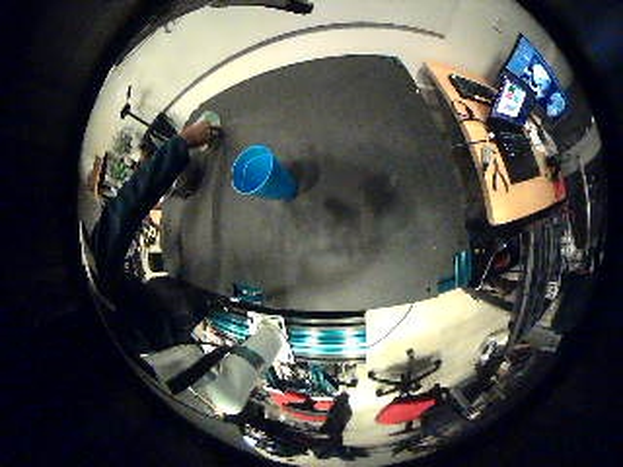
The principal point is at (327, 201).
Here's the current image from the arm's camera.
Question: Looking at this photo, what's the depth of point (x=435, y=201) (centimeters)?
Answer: 30 centimeters

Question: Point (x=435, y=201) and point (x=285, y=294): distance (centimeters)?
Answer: 42 centimeters

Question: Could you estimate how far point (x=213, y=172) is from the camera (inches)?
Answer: 15 inches

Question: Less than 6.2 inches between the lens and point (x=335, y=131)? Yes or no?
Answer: No

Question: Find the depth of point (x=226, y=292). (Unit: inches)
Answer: 12 inches

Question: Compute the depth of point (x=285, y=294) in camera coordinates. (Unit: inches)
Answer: 11 inches

